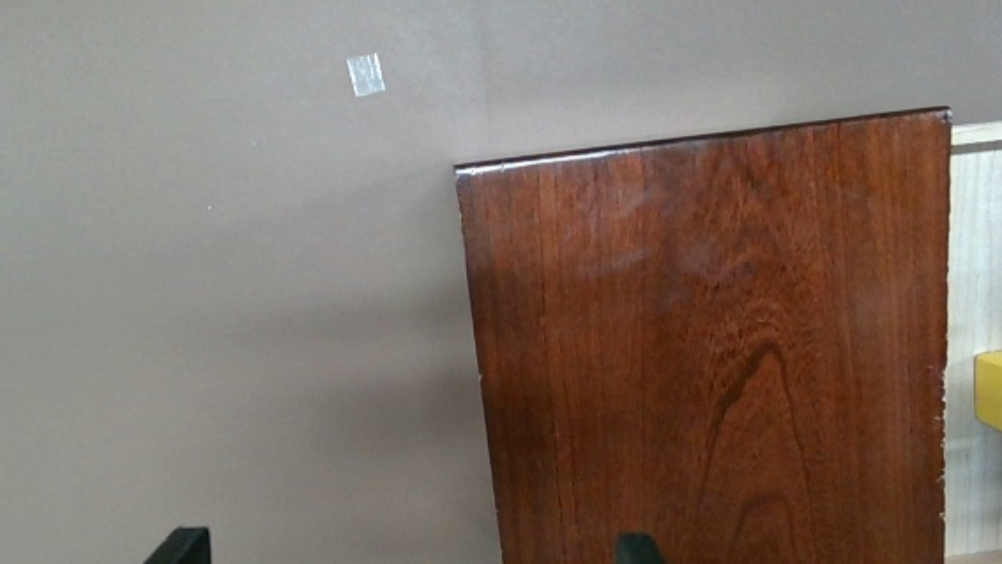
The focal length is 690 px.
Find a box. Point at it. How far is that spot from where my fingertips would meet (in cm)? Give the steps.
Where the fingertips would meet: at (414, 547), depth ≈ 16.4 cm
Box: at (718, 405), depth ≈ 37.3 cm
Ahead = object depth − fingertip depth = 37.3 − 16.4 = 20.9 cm
Right of the fingertips ≈ 15.2 cm
Down from the fingertips ≈ 0.2 cm
Straight-line distance = √(ahead² + right² + down²) = √(20.9² + 15.2² + 0.2²) = 25.8 cm
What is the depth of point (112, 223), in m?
0.56
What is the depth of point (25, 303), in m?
0.57
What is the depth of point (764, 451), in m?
0.38
